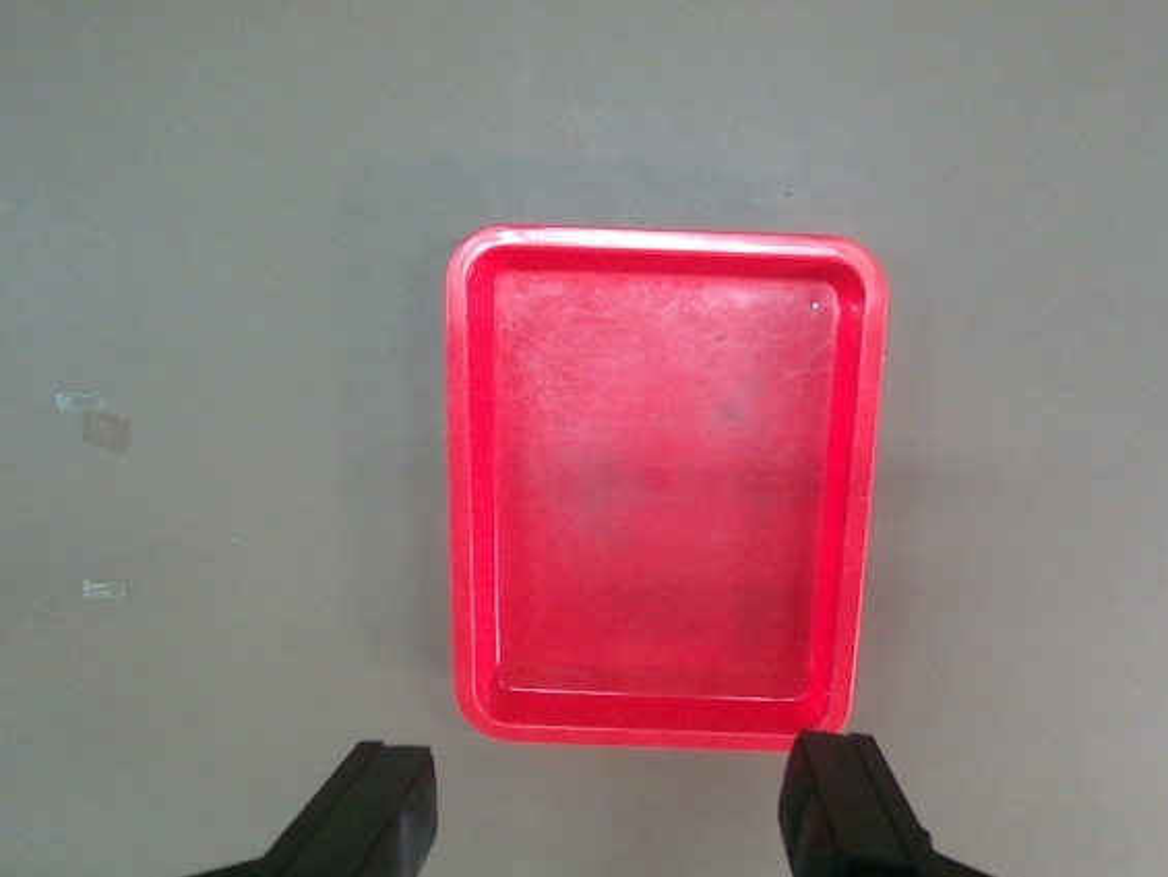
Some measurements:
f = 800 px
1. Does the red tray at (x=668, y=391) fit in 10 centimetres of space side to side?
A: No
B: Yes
A
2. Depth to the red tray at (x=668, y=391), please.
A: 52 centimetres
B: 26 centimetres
A
